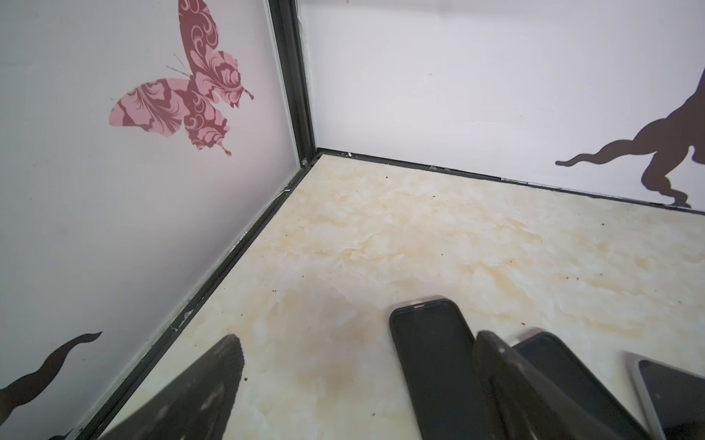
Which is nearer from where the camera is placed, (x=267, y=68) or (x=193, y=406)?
(x=193, y=406)

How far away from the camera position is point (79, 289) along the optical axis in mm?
223

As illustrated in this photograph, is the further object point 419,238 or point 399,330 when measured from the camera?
point 419,238

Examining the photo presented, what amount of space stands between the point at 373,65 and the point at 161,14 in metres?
0.288

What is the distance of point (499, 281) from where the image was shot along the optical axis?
0.286 metres

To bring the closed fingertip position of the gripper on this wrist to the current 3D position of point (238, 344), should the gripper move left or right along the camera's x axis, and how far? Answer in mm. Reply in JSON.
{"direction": "left", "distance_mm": 45}

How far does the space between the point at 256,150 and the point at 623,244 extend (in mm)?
536

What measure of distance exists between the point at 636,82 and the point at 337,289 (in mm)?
472

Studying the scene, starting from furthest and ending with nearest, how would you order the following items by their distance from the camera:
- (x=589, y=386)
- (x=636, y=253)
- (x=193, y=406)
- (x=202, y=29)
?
1. (x=636, y=253)
2. (x=202, y=29)
3. (x=589, y=386)
4. (x=193, y=406)

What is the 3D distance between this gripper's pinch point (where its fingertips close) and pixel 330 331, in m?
0.168

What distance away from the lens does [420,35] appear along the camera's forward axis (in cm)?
37.7

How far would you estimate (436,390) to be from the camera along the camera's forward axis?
0.678 ft

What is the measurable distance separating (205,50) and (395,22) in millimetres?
270

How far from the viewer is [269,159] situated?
1.428 ft

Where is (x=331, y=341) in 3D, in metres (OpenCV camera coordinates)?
(-0.024, 0.121, 0.241)

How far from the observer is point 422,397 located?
0.667ft

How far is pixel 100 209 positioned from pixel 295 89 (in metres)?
0.326

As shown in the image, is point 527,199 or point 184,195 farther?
point 527,199

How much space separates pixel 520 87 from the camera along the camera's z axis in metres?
0.374

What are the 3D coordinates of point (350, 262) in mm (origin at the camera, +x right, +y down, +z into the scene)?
(-8, 61, 309)

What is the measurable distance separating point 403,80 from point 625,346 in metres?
0.414

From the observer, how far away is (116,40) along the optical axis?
0.215 m

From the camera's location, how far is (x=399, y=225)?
1.156 ft

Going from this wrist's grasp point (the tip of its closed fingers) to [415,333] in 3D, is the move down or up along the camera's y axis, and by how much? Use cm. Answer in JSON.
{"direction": "down", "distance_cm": 6.2}

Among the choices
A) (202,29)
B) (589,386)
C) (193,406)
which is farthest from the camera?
(202,29)

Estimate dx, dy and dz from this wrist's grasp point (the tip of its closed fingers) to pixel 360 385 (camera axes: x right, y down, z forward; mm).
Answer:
(4, 92, 120)

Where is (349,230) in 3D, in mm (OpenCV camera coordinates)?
(-10, 27, 349)
